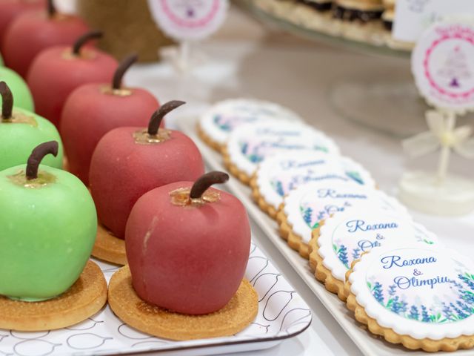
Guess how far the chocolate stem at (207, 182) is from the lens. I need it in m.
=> 0.501m
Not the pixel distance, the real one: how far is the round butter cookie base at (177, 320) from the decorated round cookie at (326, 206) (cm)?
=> 12.6cm
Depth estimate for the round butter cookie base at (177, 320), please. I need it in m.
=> 0.512m
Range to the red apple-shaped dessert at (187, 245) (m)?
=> 0.501m
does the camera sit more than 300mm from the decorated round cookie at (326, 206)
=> yes
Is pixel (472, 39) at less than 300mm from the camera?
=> no
